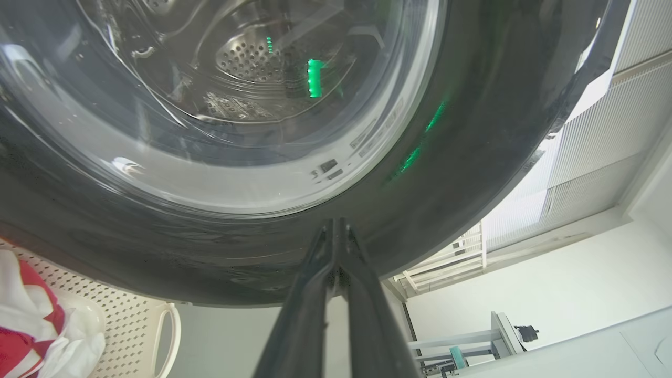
Could you estimate how far the spot at pixel 159,360 is from the camera in m? Just the number. -> 0.37
How much distance separates the camera from the spot at pixel 584,182 in m? Just the number. -> 1.96
Where along the depth axis is the spot at pixel 488,280, counting from the camera in m? Just the number. -> 2.54
Identify whichever of the spot at pixel 545,242 and the spot at pixel 161,359 lies farther from the camera. -> spot at pixel 545,242
